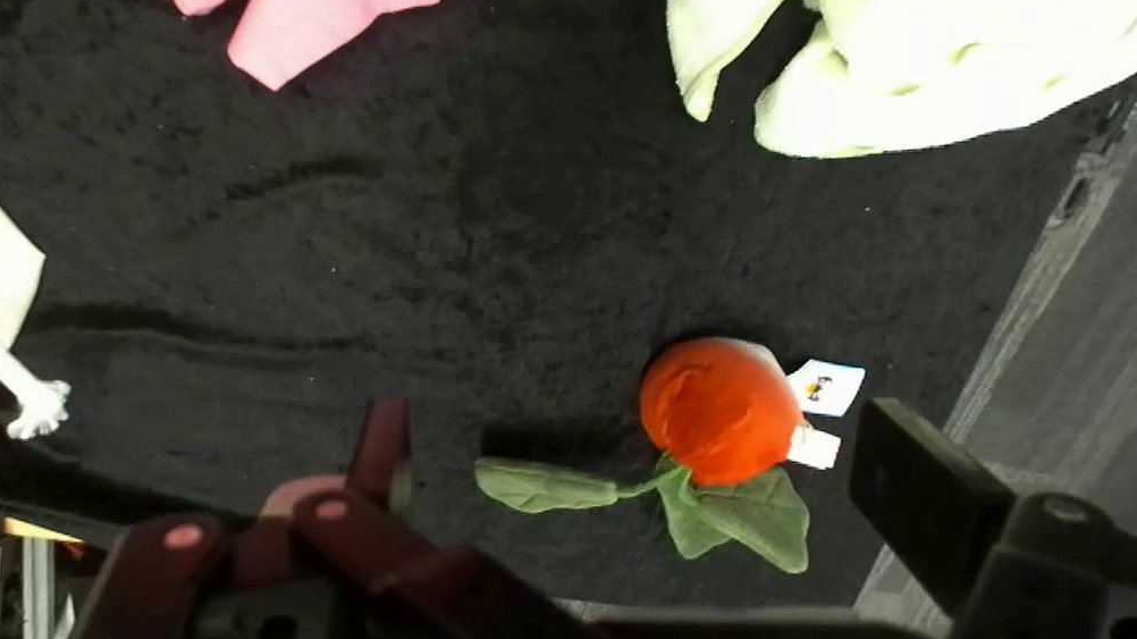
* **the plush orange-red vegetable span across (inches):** 3.1
